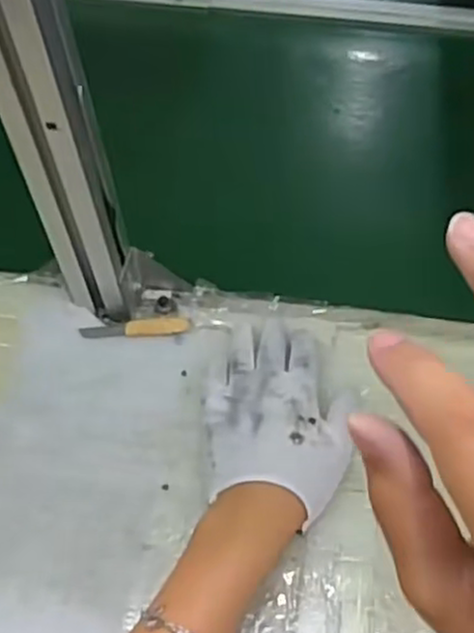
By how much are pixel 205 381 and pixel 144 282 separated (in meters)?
0.108

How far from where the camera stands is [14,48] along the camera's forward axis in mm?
405

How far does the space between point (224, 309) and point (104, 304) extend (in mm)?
90

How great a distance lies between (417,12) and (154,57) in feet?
0.979

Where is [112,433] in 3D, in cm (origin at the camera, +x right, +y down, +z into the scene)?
(-8.7, 8.4, 52.0)

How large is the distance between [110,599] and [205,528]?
0.273 feet

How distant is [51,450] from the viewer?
0.514m

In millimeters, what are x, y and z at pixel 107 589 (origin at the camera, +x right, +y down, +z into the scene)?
(-81, 172, 456)

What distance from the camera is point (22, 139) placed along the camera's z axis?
0.454 m

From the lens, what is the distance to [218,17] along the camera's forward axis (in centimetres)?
83.1

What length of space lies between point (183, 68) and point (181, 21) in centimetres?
4.6

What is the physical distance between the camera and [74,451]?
1.685 feet

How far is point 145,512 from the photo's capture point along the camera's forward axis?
484mm

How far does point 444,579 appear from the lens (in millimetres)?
191

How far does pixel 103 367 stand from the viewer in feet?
1.805

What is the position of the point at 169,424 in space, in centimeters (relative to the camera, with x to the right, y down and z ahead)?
(-4.7, 7.8, 51.9)

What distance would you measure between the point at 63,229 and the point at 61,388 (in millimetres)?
115

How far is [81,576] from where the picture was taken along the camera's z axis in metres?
0.462
